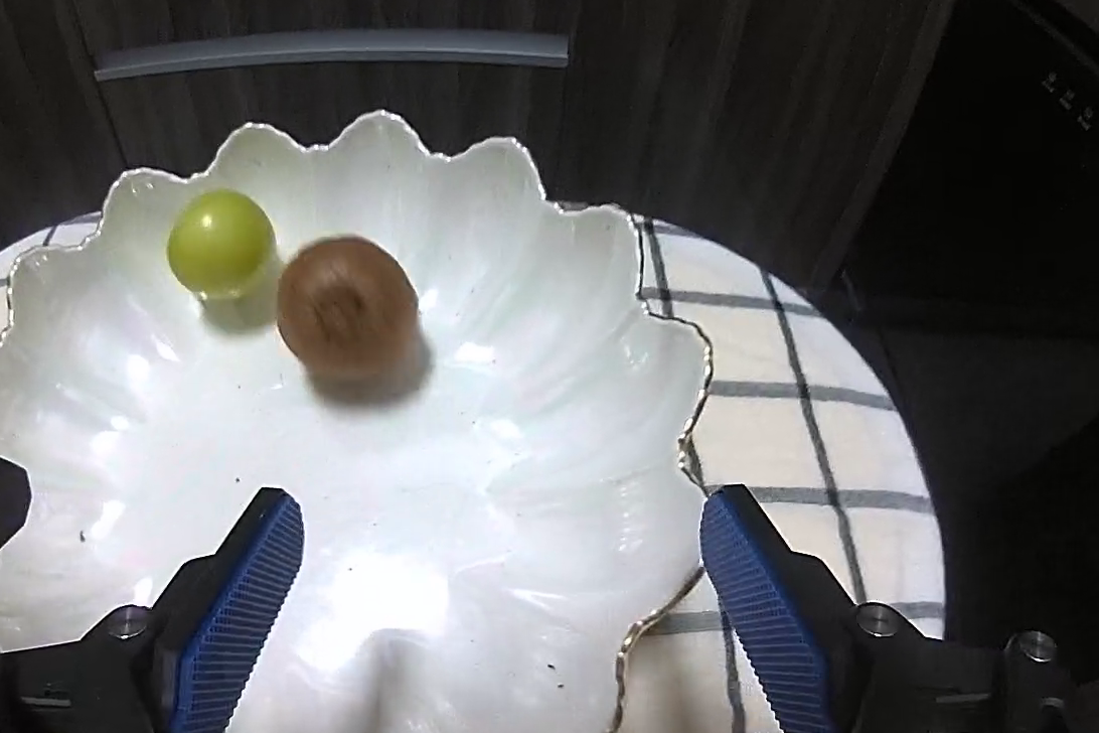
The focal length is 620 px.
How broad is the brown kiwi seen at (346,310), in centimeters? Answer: 5.4
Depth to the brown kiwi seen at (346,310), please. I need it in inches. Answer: 8.7
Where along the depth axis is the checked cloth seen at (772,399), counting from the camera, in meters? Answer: 0.264
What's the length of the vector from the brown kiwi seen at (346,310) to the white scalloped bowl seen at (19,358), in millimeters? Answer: 151
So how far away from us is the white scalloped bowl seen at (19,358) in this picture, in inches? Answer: 8.1
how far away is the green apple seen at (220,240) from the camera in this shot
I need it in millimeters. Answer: 237
